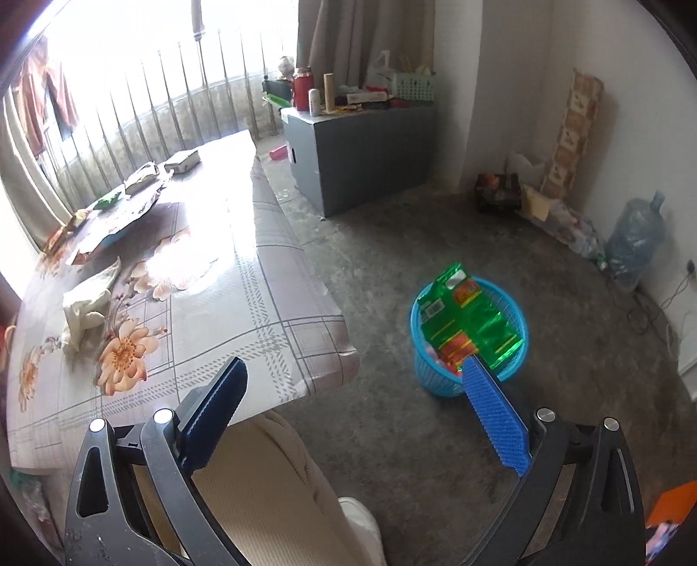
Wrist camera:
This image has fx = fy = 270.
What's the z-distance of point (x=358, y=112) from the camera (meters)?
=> 0.797 meters
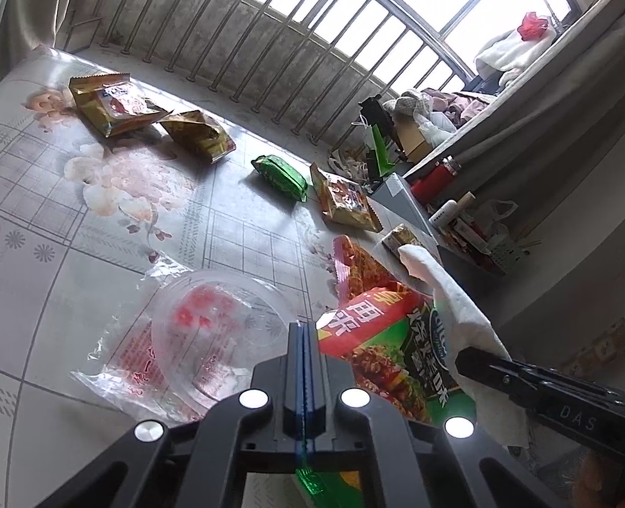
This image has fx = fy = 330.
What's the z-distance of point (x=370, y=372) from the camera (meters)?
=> 0.189 meters
